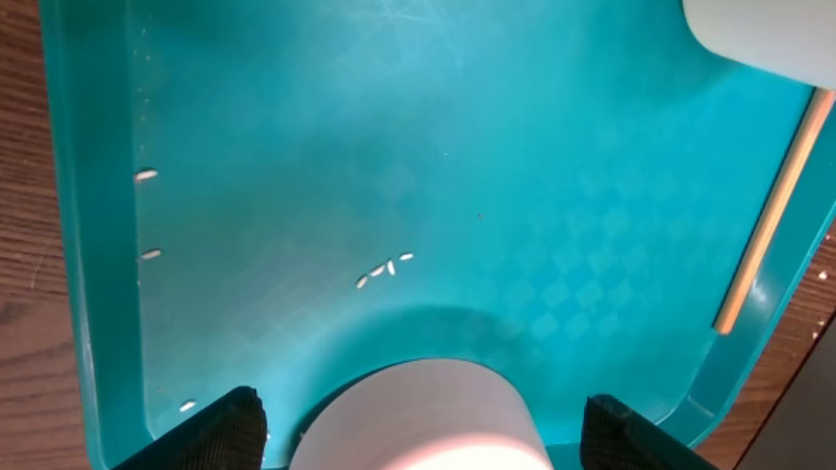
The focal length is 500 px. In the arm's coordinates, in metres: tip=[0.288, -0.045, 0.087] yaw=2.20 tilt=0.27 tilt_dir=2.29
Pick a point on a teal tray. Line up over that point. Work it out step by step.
Teal tray: pixel (481, 117)
Where the gripper would land: (353, 226)
Gap right in the picture ≈ 0.046 m
Gap up in the picture ≈ 0.037 m
Picture right, in the arm's axes = (cos(yaw), sin(yaw)) = (cos(2.20), sin(2.20)) = (-0.589, 0.808)
Picture up, in the arm's axes = (-sin(yaw), cos(yaw)) = (-0.808, -0.589)
Move = gap right × picture right + gap up × picture up = 0.046 × (-0.589, 0.808) + 0.037 × (-0.808, -0.589) = (-0.057, 0.015) m
New position = tip + move = (0.288, -0.045) + (-0.057, 0.015) = (0.231, -0.030) m
Length of the move = √((-0.057)² + 0.015²) = 0.059 m
Lined up before the move (within 0.02 m)? 0.059 ≥ 0.02, so no
